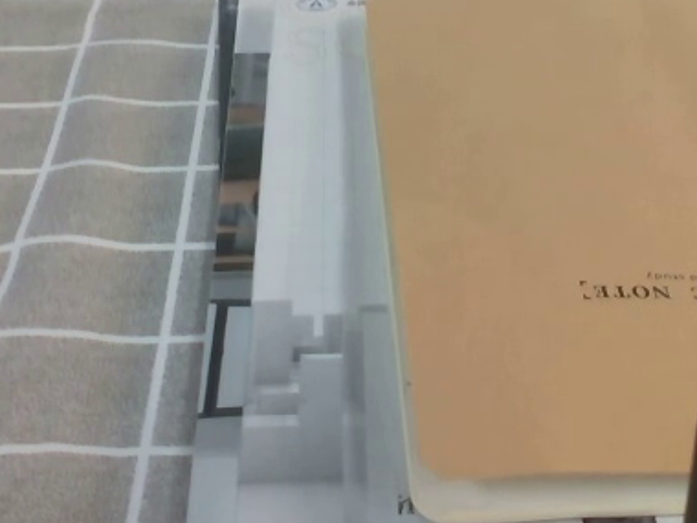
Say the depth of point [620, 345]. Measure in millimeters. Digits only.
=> 257
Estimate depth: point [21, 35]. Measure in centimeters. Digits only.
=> 43.9
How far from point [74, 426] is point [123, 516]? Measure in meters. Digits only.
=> 0.034
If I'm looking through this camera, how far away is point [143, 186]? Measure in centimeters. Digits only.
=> 36.5
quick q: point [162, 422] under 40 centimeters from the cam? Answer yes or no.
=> Yes.
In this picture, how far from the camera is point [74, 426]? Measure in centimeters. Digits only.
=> 29.2
